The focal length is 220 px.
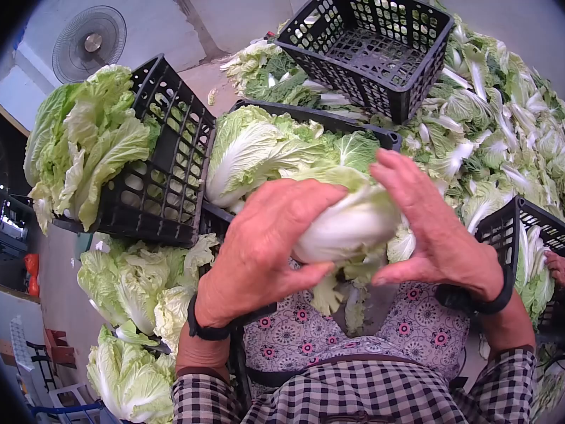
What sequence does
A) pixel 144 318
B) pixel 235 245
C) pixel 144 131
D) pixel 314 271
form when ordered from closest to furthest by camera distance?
pixel 235 245
pixel 314 271
pixel 144 131
pixel 144 318

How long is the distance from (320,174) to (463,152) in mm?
593

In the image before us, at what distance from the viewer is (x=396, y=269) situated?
182 mm

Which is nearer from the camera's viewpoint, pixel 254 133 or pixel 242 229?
pixel 242 229

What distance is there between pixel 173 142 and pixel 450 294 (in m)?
0.528

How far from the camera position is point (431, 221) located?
0.510ft

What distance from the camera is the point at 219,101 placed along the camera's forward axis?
1.052 m

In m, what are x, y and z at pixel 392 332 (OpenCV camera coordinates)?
(0.198, 0.222, 0.318)

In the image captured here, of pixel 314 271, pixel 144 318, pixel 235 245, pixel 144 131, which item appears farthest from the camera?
pixel 144 318

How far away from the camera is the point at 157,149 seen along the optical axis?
34.2cm

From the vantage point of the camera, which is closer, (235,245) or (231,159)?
(235,245)

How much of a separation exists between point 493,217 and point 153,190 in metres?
0.859

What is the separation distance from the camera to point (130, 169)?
0.296 metres

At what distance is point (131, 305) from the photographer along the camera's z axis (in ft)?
1.179

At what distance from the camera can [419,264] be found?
6.77 inches

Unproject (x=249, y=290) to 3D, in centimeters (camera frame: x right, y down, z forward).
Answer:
(-2.6, 5.9, 15.5)

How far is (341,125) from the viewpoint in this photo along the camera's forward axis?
0.479 m

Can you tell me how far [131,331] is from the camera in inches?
14.07

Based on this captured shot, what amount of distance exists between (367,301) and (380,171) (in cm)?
53.8

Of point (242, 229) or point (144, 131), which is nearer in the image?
point (242, 229)

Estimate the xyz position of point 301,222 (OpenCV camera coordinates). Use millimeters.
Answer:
(12, 7, 138)

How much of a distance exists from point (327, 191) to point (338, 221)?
0.042 metres

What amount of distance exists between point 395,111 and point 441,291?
496 mm
